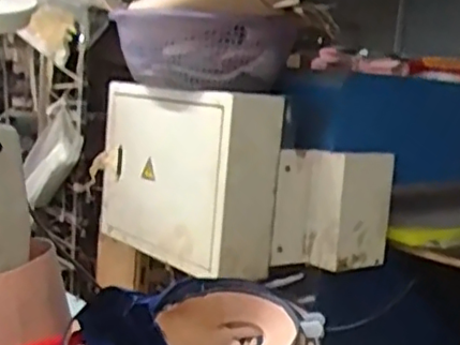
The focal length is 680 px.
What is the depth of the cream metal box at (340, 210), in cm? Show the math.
Edges: (274, 208), (390, 208)
Real size ≈ 23.9 cm
Size in the image = 390 - 274 = 116 px
Depth = focal length × real size / size in the image = 680 × 23.9 / 116 = 140.1 cm
